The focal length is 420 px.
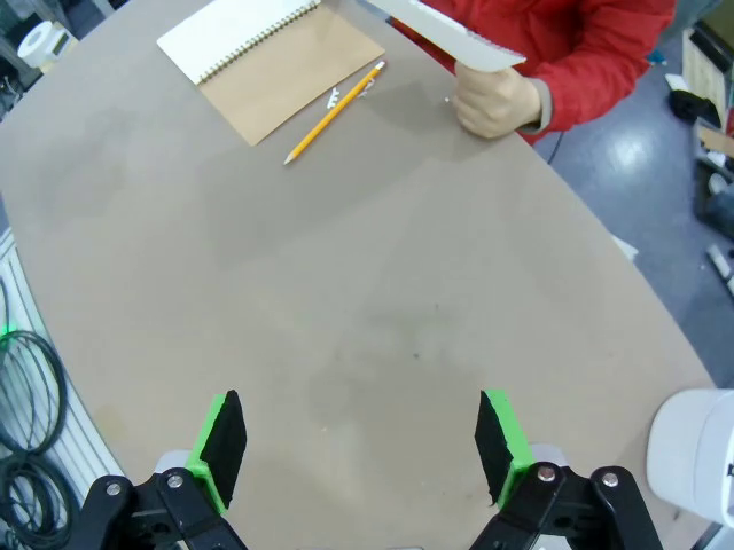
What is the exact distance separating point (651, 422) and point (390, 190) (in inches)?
15.45

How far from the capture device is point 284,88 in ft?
1.525

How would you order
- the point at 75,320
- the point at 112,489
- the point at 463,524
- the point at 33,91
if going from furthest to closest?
the point at 33,91 → the point at 75,320 → the point at 463,524 → the point at 112,489

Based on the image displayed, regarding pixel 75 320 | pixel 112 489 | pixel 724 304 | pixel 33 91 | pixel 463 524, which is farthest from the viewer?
pixel 724 304

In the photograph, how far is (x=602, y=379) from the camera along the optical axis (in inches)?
15.16

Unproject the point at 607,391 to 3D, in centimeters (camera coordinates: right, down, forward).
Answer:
(25.5, 11.2, 38.2)

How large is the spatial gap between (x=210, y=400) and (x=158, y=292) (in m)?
0.133

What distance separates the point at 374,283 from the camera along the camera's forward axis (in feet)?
1.366

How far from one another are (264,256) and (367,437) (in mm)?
212

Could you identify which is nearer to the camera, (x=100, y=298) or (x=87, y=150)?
(x=100, y=298)

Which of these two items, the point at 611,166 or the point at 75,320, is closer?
the point at 75,320

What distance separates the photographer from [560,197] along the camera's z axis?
423 millimetres

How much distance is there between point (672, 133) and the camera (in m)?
1.380

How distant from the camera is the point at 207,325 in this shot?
0.417m

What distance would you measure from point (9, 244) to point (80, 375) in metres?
0.463

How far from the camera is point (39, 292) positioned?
436 mm

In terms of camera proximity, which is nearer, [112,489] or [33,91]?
[112,489]

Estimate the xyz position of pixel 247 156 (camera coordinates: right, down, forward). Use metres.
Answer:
(-0.137, -0.148, 0.451)

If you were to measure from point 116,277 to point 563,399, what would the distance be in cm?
51.5

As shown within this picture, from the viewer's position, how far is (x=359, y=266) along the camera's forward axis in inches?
16.54

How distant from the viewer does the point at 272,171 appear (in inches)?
17.53

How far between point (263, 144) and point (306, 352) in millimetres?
240

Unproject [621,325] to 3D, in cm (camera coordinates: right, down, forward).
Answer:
(27.7, 4.4, 39.4)
